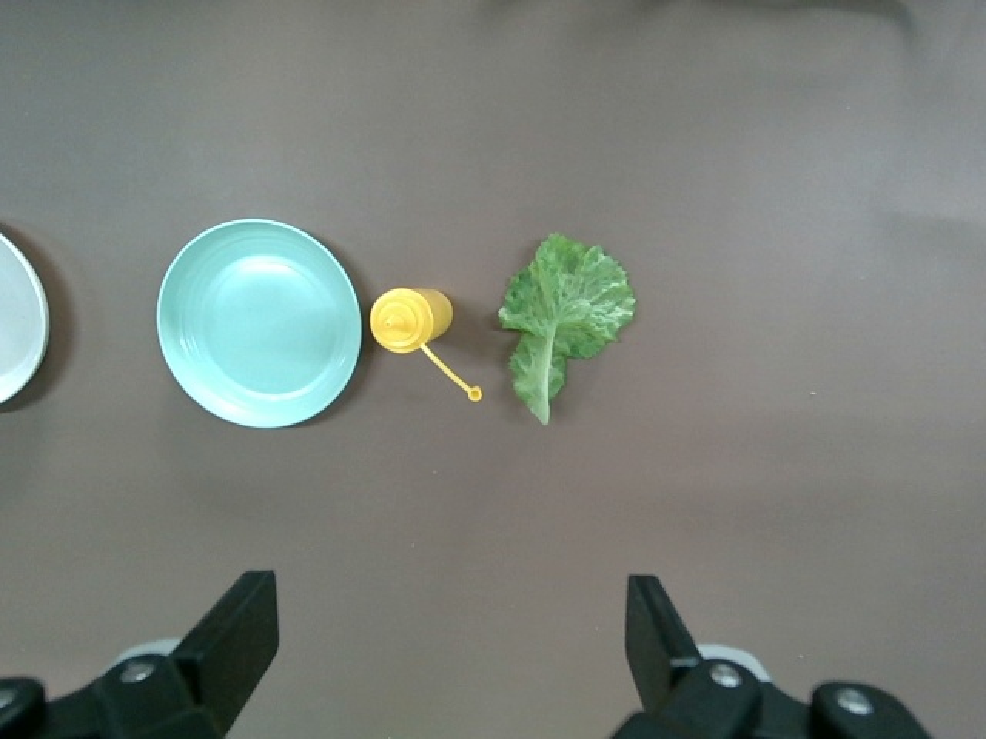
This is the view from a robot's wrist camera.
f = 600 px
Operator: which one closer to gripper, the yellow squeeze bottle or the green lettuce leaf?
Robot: the yellow squeeze bottle
